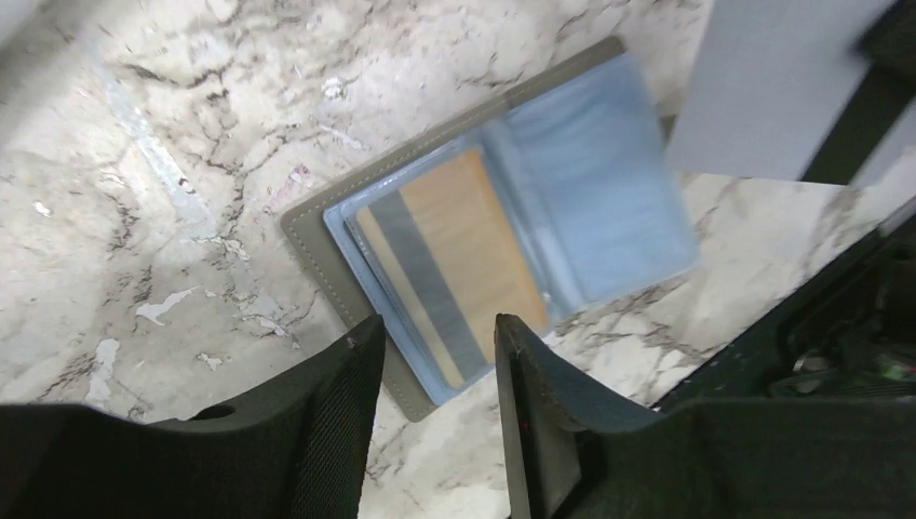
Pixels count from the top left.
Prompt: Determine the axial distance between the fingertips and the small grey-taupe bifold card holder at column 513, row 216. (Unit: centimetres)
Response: 6.1

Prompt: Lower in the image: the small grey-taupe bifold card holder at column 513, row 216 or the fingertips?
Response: the fingertips

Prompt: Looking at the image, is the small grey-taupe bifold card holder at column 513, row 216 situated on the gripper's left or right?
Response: right

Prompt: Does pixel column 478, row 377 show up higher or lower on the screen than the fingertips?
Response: lower

